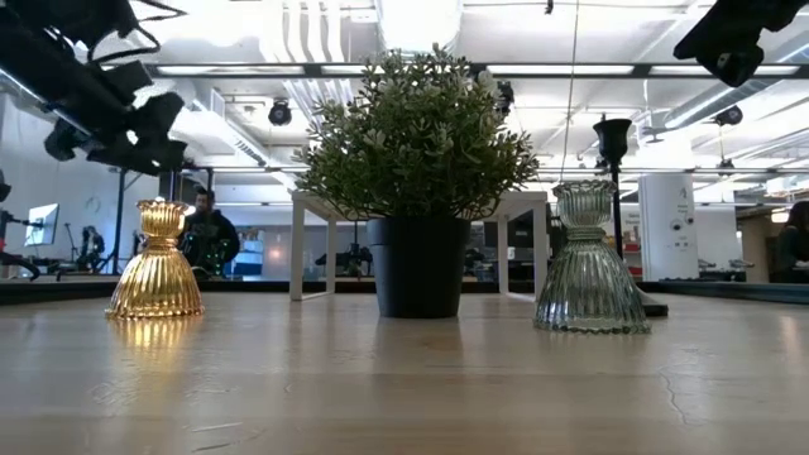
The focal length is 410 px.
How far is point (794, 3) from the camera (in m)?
0.386
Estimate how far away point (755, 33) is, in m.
0.406
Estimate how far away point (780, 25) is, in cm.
40.9
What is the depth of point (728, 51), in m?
0.416
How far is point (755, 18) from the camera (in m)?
0.382
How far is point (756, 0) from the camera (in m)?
0.381
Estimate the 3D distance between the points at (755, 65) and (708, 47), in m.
0.086
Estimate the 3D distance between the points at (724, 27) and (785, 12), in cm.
6.2
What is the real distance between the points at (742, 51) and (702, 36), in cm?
5.6
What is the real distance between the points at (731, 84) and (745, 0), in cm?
11.1
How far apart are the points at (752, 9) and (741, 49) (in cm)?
4.5
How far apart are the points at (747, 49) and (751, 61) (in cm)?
3.5
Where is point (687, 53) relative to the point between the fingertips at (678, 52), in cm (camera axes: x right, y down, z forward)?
0.7, 0.2, -0.2
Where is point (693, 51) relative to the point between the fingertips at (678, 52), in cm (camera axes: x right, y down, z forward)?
1.1, 0.2, -0.7
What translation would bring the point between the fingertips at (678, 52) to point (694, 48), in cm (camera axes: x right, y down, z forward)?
1.0, 0.0, -0.9
